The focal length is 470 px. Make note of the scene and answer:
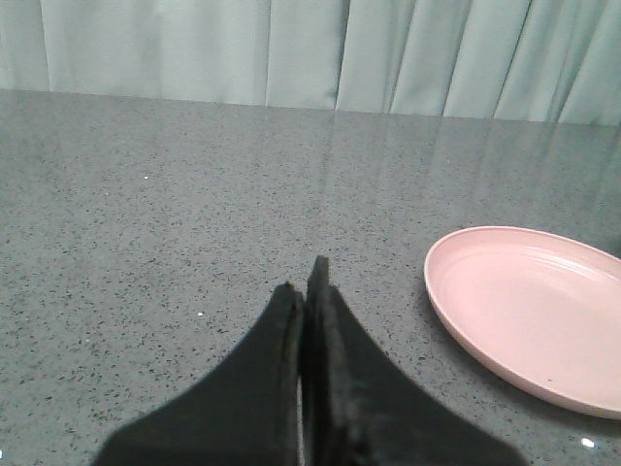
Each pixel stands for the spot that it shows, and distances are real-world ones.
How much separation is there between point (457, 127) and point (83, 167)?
0.55 m

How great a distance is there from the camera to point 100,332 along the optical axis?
0.31m

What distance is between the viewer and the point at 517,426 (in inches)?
10.92

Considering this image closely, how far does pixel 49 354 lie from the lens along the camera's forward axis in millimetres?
290

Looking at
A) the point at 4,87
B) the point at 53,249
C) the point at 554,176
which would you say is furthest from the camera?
the point at 4,87

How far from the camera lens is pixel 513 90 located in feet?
2.69

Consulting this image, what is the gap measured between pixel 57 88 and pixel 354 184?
1.585ft

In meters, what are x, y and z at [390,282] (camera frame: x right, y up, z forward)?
(0.064, -0.057, 0.386)

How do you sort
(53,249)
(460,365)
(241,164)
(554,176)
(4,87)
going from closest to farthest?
(460,365) → (53,249) → (241,164) → (554,176) → (4,87)

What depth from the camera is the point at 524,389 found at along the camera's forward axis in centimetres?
28.7

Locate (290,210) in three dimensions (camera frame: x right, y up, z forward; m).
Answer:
(-0.021, 0.001, 0.476)

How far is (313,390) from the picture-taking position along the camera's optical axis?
0.10m

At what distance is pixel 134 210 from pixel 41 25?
1.302ft

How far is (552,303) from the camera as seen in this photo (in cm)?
37.9

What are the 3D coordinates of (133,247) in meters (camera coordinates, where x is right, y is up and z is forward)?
(-0.147, -0.029, 0.394)

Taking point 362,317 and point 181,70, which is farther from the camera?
point 181,70

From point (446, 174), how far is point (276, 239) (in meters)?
0.27

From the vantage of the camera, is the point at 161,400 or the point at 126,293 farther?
the point at 126,293

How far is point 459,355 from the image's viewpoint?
0.32 m

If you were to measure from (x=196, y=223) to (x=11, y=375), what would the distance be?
19.2 cm

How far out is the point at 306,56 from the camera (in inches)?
29.02

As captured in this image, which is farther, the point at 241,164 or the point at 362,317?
the point at 241,164

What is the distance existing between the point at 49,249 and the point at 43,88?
1.421 feet
